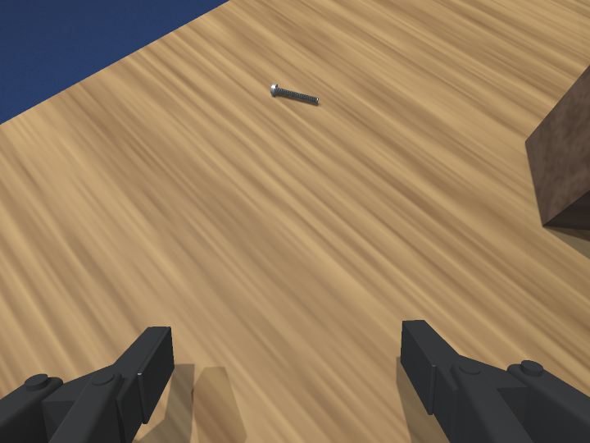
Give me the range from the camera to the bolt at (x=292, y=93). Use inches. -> 7.7
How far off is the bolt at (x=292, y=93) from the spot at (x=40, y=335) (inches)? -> 6.2
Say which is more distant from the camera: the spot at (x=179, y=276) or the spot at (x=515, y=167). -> spot at (x=515, y=167)
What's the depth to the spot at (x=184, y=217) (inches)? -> 6.5
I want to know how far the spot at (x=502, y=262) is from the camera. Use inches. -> 6.1
